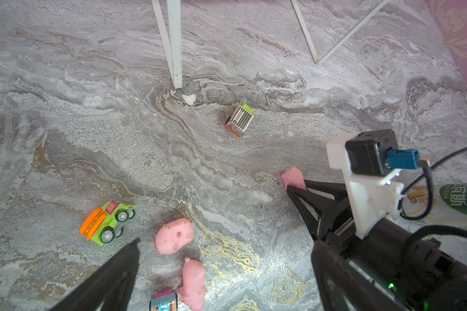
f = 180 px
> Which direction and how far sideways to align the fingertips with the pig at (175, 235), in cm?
To be in line with the pig at (175, 235), the fingertips should slide 5.8 centimetres left.
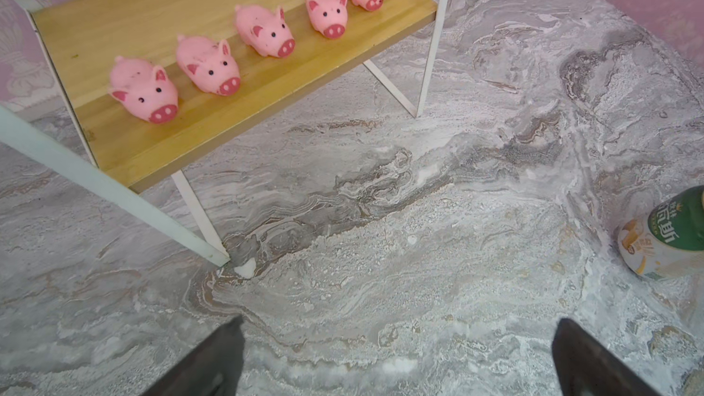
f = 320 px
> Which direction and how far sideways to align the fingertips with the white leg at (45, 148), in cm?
To be in line with the white leg at (45, 148), the fingertips should slide 17.0 centimetres left.
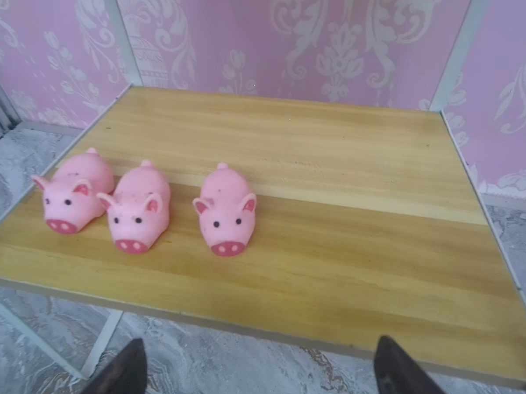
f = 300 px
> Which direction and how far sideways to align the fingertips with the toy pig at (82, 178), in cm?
To be in line with the toy pig at (82, 178), the fingertips should slide 10.1 centimetres left.
